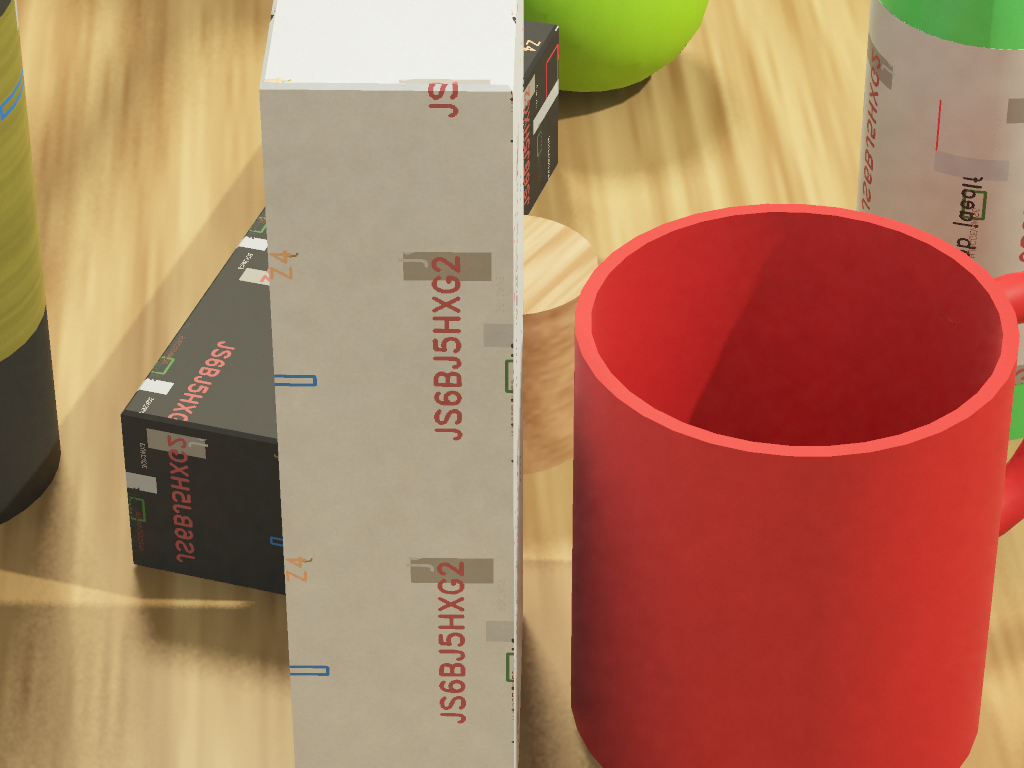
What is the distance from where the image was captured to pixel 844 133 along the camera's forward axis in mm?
837

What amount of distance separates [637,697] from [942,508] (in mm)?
71

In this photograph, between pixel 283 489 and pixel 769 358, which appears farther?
pixel 769 358

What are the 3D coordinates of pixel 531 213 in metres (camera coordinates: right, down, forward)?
(0.005, -0.041, 0.808)

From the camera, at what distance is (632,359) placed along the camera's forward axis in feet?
2.12

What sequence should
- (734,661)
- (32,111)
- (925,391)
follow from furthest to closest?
(32,111) → (925,391) → (734,661)

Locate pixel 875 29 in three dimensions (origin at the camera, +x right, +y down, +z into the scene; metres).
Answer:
(0.075, -0.074, 0.697)

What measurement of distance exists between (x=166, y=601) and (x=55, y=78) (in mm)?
216

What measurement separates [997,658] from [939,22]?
12.9 centimetres

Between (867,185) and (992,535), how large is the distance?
12.1 cm

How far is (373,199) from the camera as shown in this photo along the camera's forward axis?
526 millimetres

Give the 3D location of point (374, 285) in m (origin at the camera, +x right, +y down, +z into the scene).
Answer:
(-0.022, -0.016, 0.535)

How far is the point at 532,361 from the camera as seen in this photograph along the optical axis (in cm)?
70.7

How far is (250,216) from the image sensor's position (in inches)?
31.77

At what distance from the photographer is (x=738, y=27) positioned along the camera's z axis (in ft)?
2.89

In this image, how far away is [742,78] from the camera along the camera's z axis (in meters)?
0.86

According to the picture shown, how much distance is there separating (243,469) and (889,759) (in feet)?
0.47

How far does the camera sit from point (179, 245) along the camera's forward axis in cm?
79.7

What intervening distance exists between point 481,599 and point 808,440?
0.12 meters

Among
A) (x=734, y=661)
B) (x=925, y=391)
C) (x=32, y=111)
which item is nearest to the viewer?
(x=734, y=661)

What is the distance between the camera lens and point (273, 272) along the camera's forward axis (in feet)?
1.75

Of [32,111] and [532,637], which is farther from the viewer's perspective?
[32,111]

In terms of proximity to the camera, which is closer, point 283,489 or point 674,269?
point 283,489
